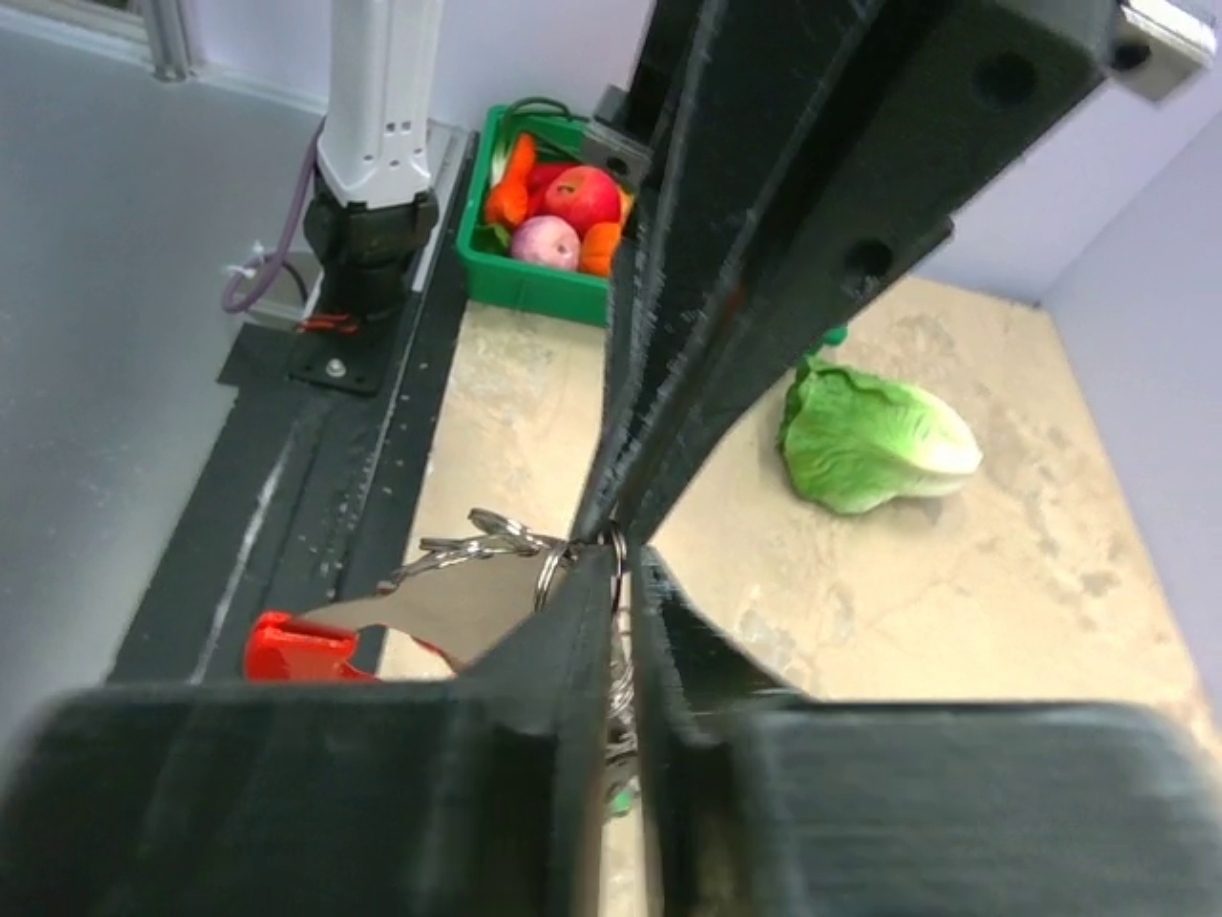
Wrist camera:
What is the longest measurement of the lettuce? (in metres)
0.168

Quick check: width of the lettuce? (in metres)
0.116

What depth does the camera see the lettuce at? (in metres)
0.626

